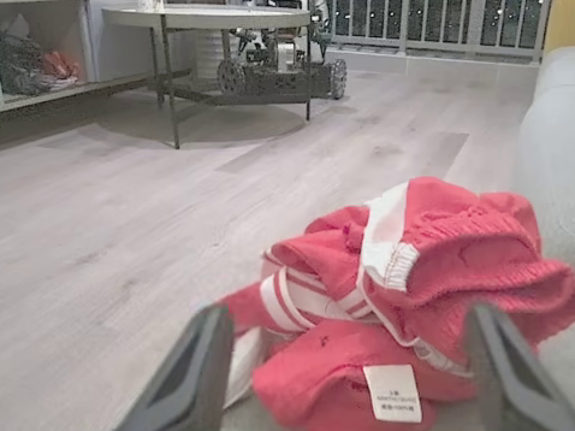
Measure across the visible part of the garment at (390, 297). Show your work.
True size ≈ 13.0 cm
Edges: (334, 212), (458, 399)
Size in the image = √((458 − 334)² + (399 − 212)²) = 224 px
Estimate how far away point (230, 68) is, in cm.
290.9
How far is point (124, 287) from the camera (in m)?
1.23
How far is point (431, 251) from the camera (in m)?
0.28
